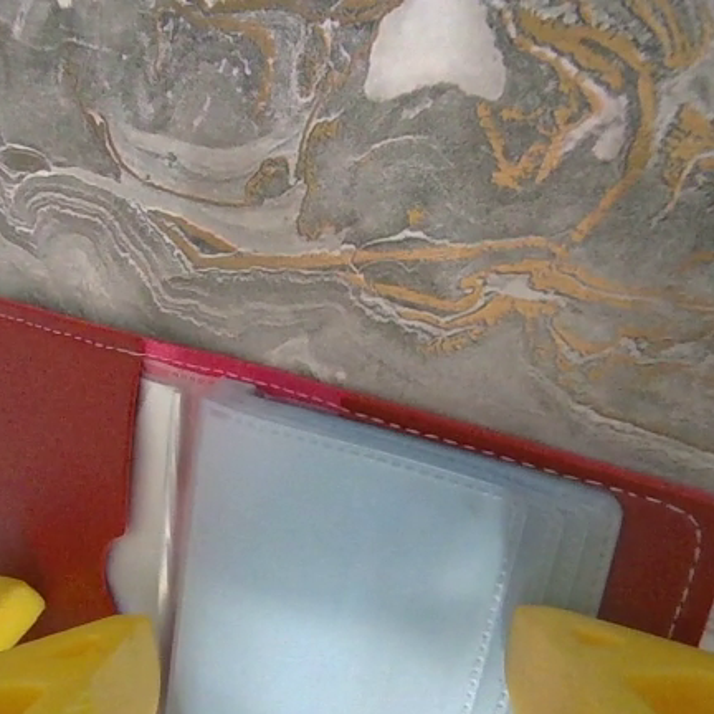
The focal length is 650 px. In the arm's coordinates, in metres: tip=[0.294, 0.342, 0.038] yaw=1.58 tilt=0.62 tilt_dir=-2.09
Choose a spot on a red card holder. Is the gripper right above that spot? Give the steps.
Red card holder: at (47, 380)
Spot straight below the gripper: (378, 603)
Error right in the picture ≈ -0.080 m
Error up in the picture ≈ 0.033 m
Picture right, in the arm's axes = (cos(yaw), sin(yaw)) = (cos(1.58), sin(1.58)) = (-0.009, 1.000)
Picture up, in the arm's axes = (-sin(yaw), cos(yaw)) = (-1.000, -0.009)
Move = error right × picture right + error up × picture up = -0.080 × (-0.009, 1.000) + 0.033 × (-1.000, -0.009) = (-0.032, -0.080) m
Target = tip + move = (0.294, 0.342) + (-0.032, -0.080) = (0.262, 0.262) m
Distance to move = √((-0.032)² + (-0.080)²) = 0.086 m
Lined up (within 0.02 m)? 0.086 ≥ 0.02, so no
